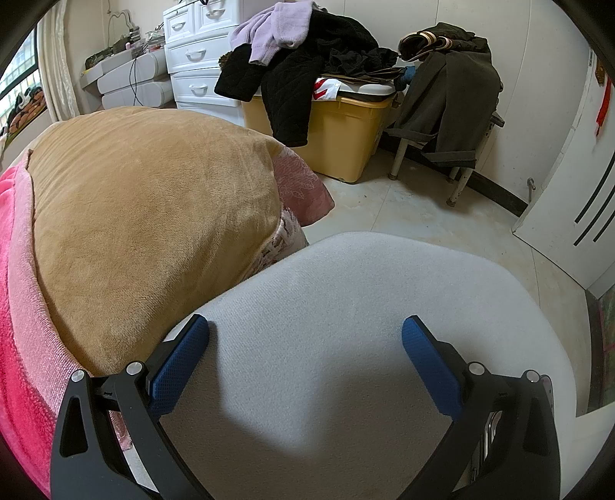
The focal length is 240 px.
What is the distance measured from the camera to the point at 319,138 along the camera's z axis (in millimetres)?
690

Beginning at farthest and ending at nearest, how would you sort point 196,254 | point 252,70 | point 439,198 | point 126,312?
1. point 439,198
2. point 252,70
3. point 196,254
4. point 126,312

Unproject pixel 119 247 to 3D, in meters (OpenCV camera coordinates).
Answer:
(-0.096, -0.003, 0.093)

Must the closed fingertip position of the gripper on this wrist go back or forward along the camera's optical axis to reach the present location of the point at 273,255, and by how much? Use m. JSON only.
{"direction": "forward", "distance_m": 0.033}

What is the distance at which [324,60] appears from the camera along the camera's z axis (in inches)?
21.88

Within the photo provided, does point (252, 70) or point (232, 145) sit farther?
point (252, 70)

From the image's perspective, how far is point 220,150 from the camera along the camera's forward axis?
0.496 feet

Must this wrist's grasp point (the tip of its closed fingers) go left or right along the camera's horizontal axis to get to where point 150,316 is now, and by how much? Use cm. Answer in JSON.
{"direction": "left", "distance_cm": 7.4}

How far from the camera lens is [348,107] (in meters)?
0.561

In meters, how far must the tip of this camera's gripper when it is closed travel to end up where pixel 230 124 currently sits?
0.168

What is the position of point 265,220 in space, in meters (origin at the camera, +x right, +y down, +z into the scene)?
(-0.027, -0.021, 0.152)

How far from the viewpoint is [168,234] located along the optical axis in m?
0.109

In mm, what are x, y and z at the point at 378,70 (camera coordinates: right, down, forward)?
(224, -560, 538)

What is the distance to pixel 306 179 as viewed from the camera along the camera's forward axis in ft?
0.766

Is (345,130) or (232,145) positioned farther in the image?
(345,130)

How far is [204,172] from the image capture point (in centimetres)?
13.7

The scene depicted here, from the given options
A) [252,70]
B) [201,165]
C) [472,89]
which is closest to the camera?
[201,165]

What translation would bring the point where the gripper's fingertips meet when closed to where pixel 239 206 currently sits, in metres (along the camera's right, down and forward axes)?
(-0.042, -0.065, 0.011)

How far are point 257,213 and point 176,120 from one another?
12.8 centimetres

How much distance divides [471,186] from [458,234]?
36.9 centimetres

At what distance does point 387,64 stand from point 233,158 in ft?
2.515

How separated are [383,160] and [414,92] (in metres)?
0.417

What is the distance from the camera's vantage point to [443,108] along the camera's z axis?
456 millimetres

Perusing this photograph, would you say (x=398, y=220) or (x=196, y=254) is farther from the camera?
(x=398, y=220)

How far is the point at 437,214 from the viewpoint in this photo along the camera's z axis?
726mm

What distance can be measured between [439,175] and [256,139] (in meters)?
0.979

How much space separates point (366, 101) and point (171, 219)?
617mm
